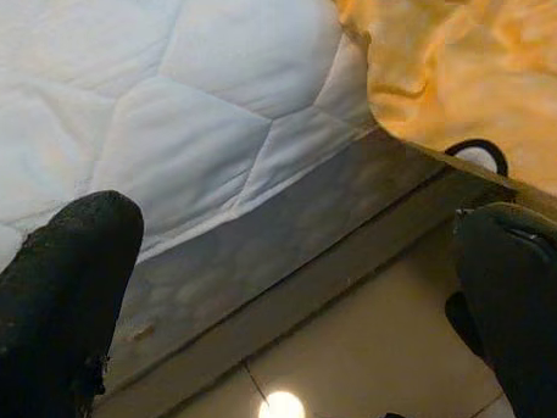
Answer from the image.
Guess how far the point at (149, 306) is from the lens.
Its depth is about 42.6cm.
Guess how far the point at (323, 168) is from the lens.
Its depth is about 41.7cm.
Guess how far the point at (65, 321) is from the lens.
Its depth is about 6.7cm.
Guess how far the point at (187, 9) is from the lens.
Its depth is about 35.2cm.
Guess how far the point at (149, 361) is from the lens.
Its depth is about 51.8cm.
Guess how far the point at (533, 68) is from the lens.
Its depth is about 34.1cm.
